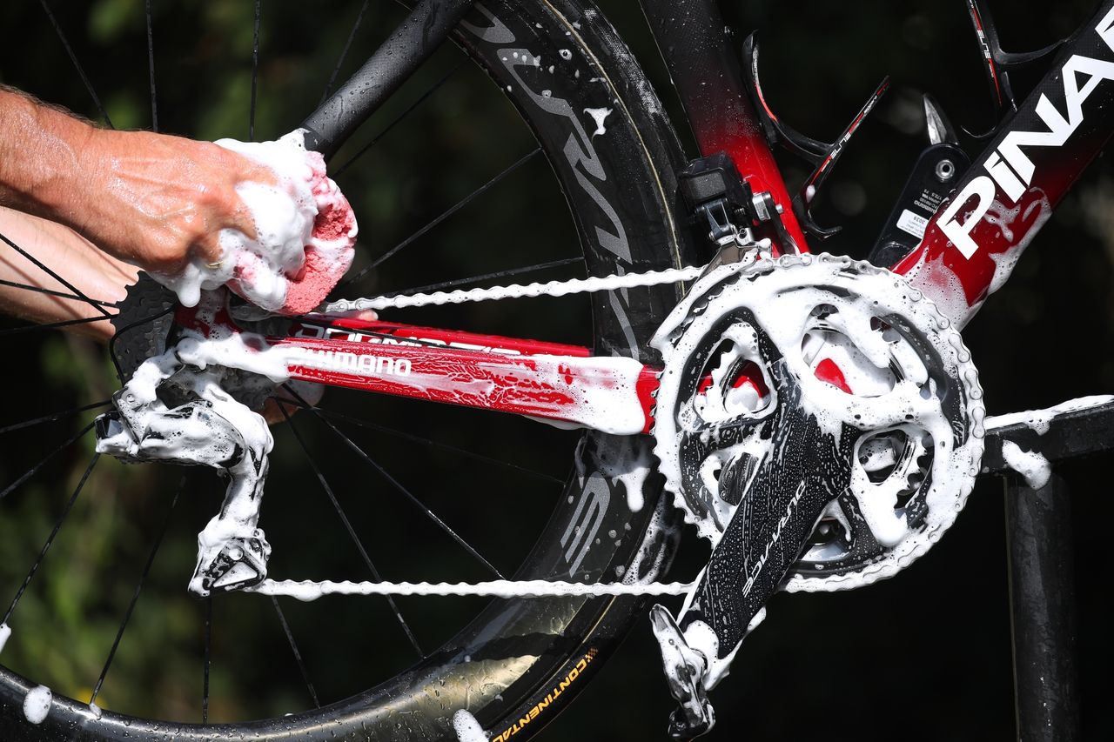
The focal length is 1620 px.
Query: How far would I have to move to get from the pink sponge @ (317, 250) to the large chainring @ (842, 385) in a straight line, in mm? No need to be exact.
Result: 341
Query: the camera and the pink sponge less than 430 mm apart? Return a boolean.
Result: false
Query: Can you tell how far the large chainring @ (842, 385) is from the camera, in mm? No need to be exact.
Result: 1001
Query: depth from camera for the black crank arm @ (770, 516)
I need it in mm. No need to be exact.
Result: 998
Query: How long would a straight line from the black crank arm @ (770, 516) to the spot at pixel (567, 383) be, in mm? No need to be exact.
Result: 156
Query: Is the spot at pixel (703, 504) at less than 400 mm from the camera? Return a boolean.
Result: false
Query: Give me the depth of the spot at pixel (567, 383). I need it in mm. No need to be exact.
Result: 1044
